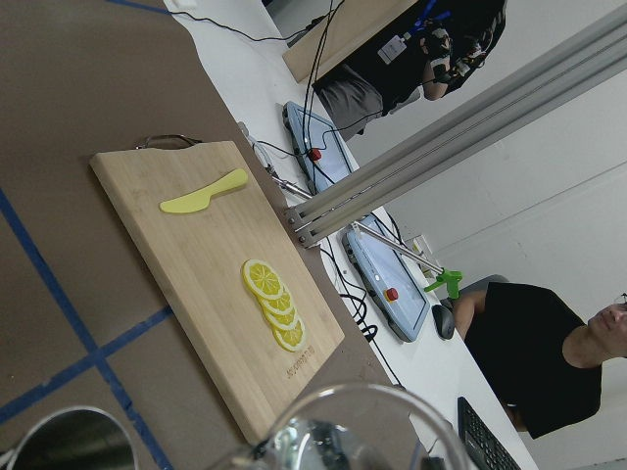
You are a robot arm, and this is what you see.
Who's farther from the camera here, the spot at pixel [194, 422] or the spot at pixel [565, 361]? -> spot at pixel [565, 361]
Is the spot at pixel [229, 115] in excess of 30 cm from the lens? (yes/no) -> Yes.
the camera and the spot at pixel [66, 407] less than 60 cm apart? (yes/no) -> Yes.
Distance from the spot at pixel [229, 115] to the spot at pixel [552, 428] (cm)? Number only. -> 146.4
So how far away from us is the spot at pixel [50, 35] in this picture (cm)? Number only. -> 49.5
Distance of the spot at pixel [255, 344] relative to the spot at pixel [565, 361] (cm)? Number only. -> 137.3
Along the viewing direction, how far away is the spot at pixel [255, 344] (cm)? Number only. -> 50.4
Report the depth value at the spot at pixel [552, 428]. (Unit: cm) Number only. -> 149.2
